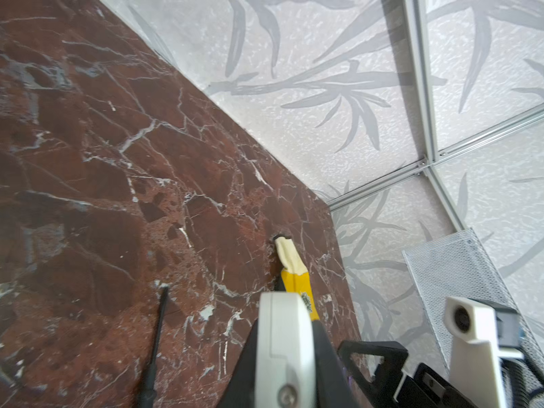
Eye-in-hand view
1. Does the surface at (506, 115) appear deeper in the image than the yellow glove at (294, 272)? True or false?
True
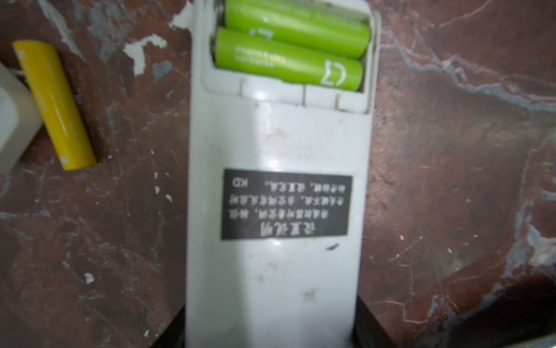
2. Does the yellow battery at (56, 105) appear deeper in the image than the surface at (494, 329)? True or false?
False
